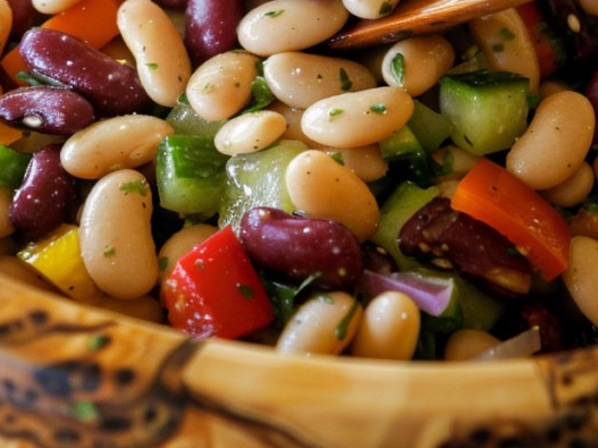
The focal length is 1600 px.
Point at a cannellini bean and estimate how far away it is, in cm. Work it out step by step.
Pixel: (119, 235)
Edges: (116, 171), (123, 298)
Span in pixels = sqrt((123 - 116)^2 + (298 - 171)^2) = 127 px
Real span ≈ 1.6 cm
Depth = focal length * real span / span in pixels = 1600 * 1.6 / 127 = 20.2 cm
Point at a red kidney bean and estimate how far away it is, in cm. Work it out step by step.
Pixel: (464, 247)
Edges: (409, 220), (529, 280)
Span in pixels = sqrt((529 - 409)^2 + (280 - 220)^2) = 134 px
Real span ≈ 1.7 cm
Depth = focal length * real span / span in pixels = 1600 * 1.7 / 134 = 20.3 cm
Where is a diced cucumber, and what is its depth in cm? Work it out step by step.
Pixel: (485, 109)
Edges: (440, 100), (525, 116)
Span in pixels = sqrt((525 - 440)^2 + (116 - 100)^2) = 86 px
Real span ≈ 1.1 cm
Depth = focal length * real span / span in pixels = 1600 * 1.1 / 86 = 20.5 cm
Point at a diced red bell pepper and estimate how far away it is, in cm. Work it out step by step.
Pixel: (515, 216)
Edges: (465, 174), (567, 260)
Span in pixels = sqrt((567 - 465)^2 + (260 - 174)^2) = 133 px
Real span ≈ 1.7 cm
Depth = focal length * real span / span in pixels = 1600 * 1.7 / 133 = 20.5 cm
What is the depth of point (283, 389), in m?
0.157
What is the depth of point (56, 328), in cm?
16.3
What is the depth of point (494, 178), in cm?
20.2
